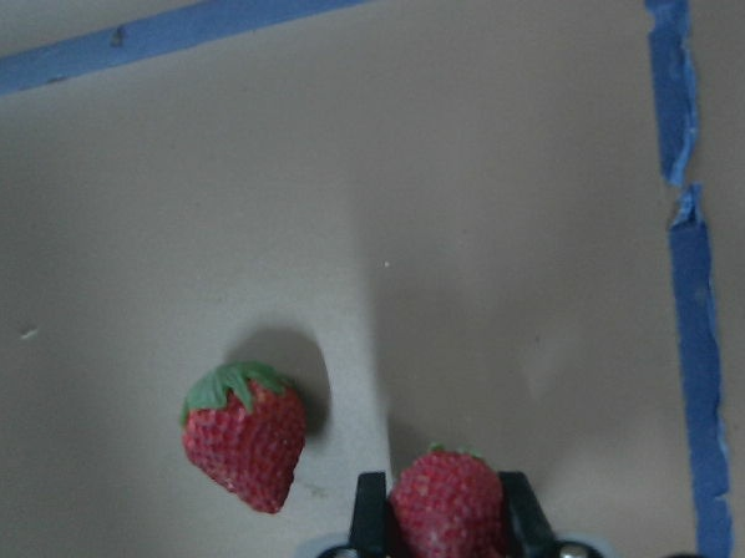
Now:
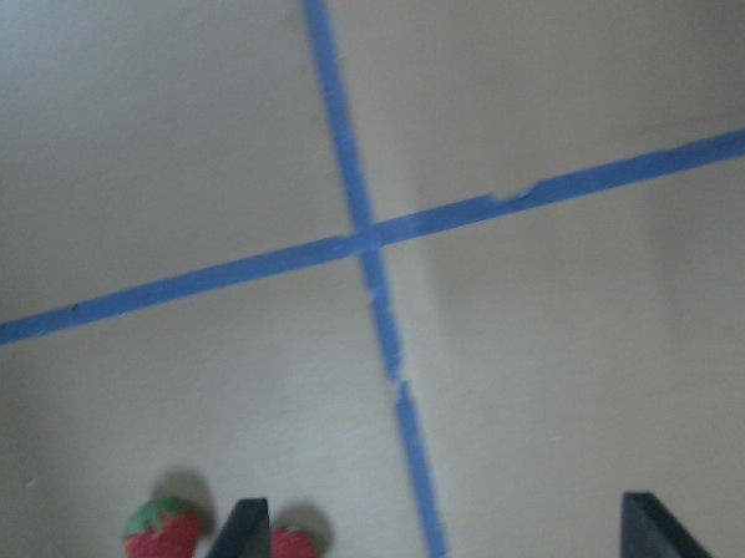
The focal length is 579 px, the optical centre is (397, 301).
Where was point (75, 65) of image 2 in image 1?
out of view
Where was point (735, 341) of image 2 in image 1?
out of view
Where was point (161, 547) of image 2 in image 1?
[247, 436]
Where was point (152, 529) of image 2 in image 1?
[235, 405]
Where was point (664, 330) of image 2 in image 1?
out of view
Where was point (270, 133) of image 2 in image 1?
out of view
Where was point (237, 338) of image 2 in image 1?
[398, 91]
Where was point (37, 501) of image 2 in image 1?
[41, 363]
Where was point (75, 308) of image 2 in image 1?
[121, 32]
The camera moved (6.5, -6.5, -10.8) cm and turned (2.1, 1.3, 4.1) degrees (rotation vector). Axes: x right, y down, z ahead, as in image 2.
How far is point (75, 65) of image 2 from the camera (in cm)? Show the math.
In image 1: out of view, so can't triangulate
Depth by eye ≈ 24.6 cm
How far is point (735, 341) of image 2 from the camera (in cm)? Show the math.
In image 1: out of view, so can't triangulate
Depth by eye ≈ 23.7 cm
